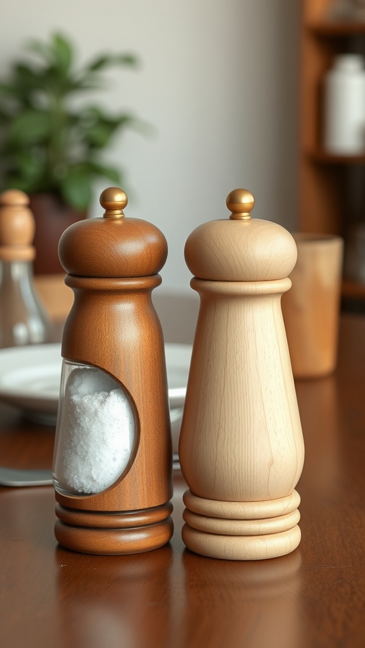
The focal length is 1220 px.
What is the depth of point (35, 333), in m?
0.932
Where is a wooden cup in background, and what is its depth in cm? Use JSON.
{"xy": [313, 304], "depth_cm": 95.4}
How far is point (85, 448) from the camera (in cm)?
55.4
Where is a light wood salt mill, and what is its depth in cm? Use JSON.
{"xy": [241, 392], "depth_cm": 54.4}
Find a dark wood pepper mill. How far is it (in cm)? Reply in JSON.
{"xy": [113, 389], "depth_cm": 55.8}
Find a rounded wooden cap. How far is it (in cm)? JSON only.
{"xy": [240, 246], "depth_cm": 53.3}
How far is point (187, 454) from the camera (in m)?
0.552
